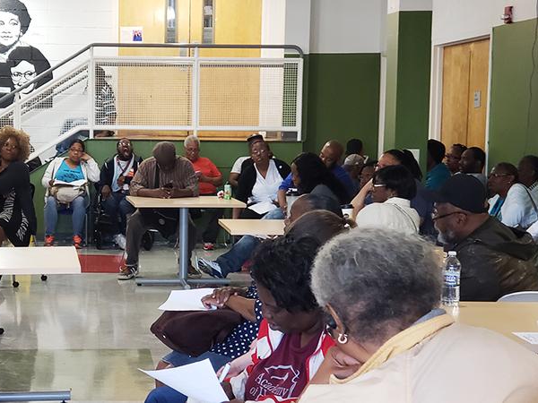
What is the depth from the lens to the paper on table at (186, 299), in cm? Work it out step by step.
Edge pixels: (158, 309), (208, 307)
Actual size across the line of sight: about 18.3 cm
Apparent size = sqrt((208 - 158)^2 + (309 - 307)^2) = 50 px
Focal length: about 880 px
Depth = focal length * actual size / apparent size = 880 * 18.3 / 50 = 322.1 cm
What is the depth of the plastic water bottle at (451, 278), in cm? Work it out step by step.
Edge pixels: (453, 251), (450, 307)
Actual size across the line of sight: about 22.4 cm
Apparent size = sqrt((453 - 450)^2 + (307 - 251)^2) = 56 px
Depth = focal length * actual size / apparent size = 880 * 22.4 / 56 = 352.0 cm
